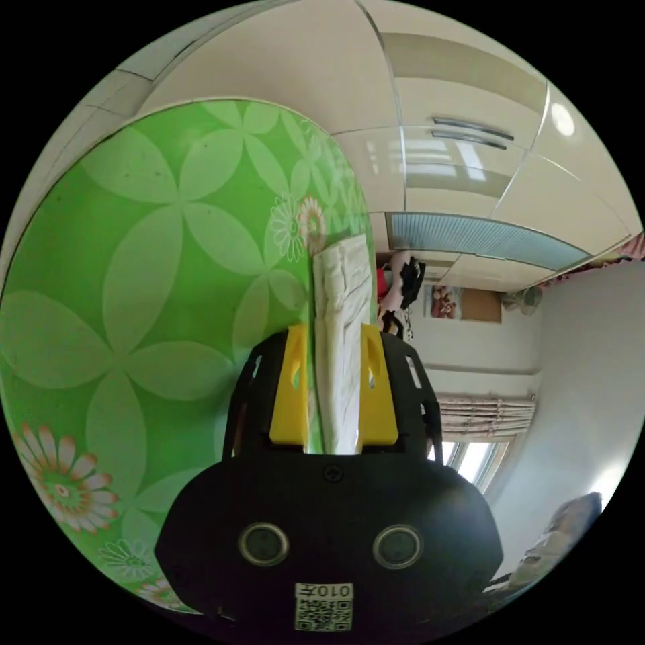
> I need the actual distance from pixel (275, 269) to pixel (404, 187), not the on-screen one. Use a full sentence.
The actual distance between pixel (275, 269) and pixel (404, 187) is close to 86.0 centimetres.
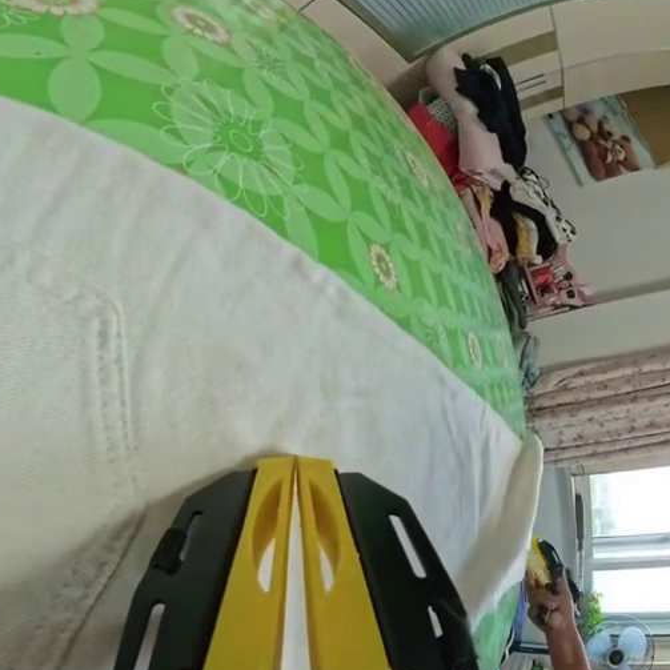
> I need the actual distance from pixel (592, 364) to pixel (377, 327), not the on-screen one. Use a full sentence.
The actual distance between pixel (592, 364) and pixel (377, 327) is close to 224.6 centimetres.
